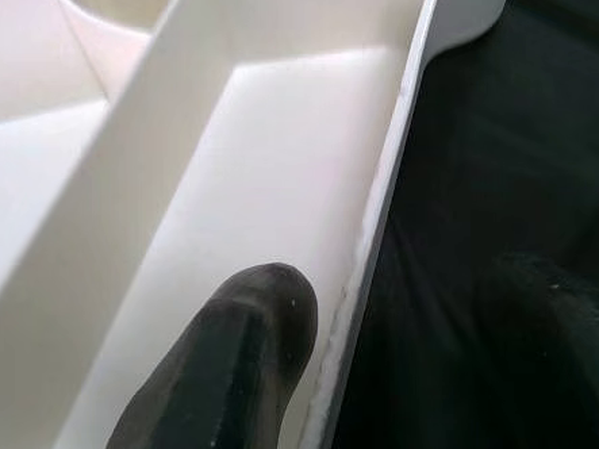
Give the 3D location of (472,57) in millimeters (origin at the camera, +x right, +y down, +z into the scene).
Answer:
(57, -55, 178)

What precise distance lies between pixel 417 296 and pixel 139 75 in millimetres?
85

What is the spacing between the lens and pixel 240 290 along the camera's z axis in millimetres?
83

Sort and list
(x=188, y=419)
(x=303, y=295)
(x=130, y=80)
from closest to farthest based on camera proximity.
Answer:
(x=188, y=419) → (x=303, y=295) → (x=130, y=80)

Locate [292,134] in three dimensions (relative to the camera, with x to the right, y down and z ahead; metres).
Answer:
(-0.002, -0.026, 0.158)

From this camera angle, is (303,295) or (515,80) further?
(515,80)

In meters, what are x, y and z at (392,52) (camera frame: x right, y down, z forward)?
(0.029, -0.053, 0.168)

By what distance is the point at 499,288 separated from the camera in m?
0.085

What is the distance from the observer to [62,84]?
0.553ft

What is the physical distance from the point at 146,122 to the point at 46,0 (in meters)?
0.044

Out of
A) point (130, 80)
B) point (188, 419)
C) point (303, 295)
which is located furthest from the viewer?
point (130, 80)

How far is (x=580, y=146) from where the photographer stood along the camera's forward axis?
152 mm

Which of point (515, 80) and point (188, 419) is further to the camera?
point (515, 80)

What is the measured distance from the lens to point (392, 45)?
6.62 inches

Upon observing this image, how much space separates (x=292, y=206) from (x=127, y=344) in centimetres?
5.1

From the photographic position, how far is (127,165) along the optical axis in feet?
0.445

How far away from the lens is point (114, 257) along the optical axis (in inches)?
5.22

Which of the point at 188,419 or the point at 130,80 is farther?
the point at 130,80

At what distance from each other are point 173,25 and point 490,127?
9.3cm

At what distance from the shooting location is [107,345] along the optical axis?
130 mm

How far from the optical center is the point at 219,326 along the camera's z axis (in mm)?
72
